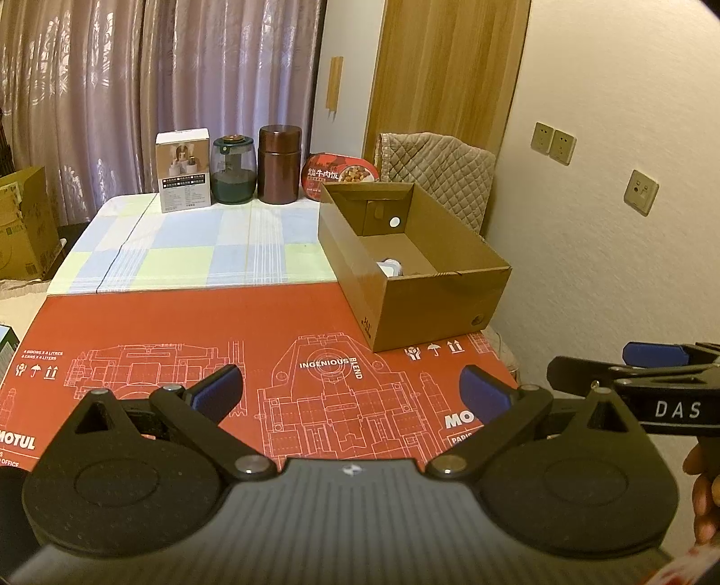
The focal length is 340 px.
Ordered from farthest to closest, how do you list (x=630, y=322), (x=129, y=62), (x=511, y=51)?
(x=129, y=62) → (x=511, y=51) → (x=630, y=322)

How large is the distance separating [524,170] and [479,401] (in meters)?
1.064

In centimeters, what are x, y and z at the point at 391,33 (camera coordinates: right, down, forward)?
(10.5, -68.8, 71.8)

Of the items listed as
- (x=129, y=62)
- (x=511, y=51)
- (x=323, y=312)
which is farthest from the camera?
(x=129, y=62)

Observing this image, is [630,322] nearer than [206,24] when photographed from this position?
Yes

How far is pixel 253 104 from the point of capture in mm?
1398

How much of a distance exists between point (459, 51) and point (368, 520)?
1.093m

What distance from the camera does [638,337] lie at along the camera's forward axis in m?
0.610

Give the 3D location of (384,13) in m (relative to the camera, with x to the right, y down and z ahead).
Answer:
(0.084, -0.738, 0.683)

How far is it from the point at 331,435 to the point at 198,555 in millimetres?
351

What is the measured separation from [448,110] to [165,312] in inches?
36.75

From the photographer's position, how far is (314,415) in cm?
38.1

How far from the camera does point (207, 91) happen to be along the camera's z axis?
1310mm

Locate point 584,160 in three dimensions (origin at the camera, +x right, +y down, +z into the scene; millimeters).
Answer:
(639, -350, 721)

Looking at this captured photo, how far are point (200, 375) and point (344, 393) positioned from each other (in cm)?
19.1

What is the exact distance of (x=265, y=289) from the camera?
0.562m

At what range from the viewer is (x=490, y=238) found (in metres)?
1.157

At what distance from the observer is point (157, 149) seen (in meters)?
0.631

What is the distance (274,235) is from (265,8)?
1.266 meters

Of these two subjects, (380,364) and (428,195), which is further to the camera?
(428,195)

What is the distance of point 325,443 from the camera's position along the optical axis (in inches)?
13.88

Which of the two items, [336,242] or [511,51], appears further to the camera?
[511,51]

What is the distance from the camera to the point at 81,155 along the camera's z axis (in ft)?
4.044
